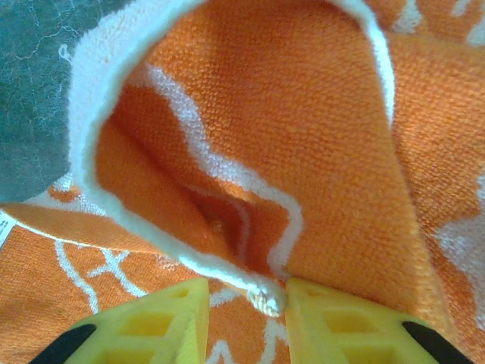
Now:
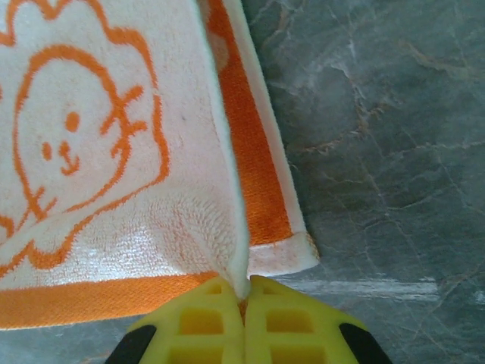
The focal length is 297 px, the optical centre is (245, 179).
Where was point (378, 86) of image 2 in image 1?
out of view
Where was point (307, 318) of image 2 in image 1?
on the gripper
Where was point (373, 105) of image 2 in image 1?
out of view
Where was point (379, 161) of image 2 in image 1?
out of view
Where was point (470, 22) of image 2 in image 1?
out of view
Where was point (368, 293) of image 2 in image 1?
out of view
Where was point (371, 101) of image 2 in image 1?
out of view
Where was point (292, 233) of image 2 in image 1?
out of view
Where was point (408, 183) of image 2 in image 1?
out of view
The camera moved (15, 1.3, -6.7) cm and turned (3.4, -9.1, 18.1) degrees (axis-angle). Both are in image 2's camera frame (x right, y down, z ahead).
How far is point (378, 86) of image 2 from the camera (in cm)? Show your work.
In image 1: out of view, so can't triangulate
Depth by eye: about 10.1 cm
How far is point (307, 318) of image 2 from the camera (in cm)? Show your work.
In image 1: it moves with the camera, so can't triangulate
Depth by eye: about 6.9 cm
